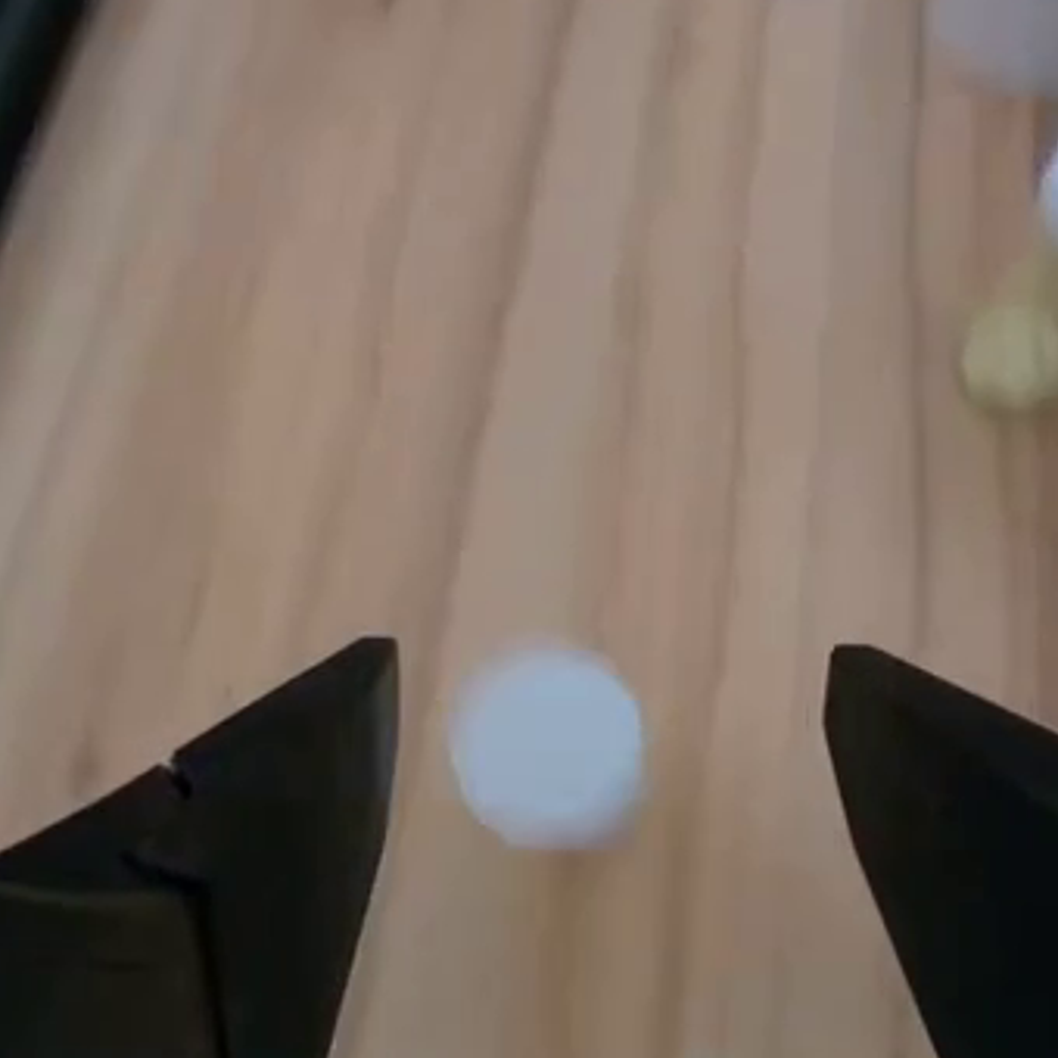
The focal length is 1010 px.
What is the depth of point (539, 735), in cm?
13.6
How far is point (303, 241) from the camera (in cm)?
24.1
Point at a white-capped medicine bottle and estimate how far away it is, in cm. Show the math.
Location: (546, 742)
Edge pixels: (449, 745), (645, 745)
Size in pixels = 645 - 449 = 196 px
Physical size ≈ 2.7 cm
Distance from the camera = focal length · physical size / size in pixels = 1010 · 2.7 / 196 = 13.9 cm
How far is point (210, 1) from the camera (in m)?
0.273
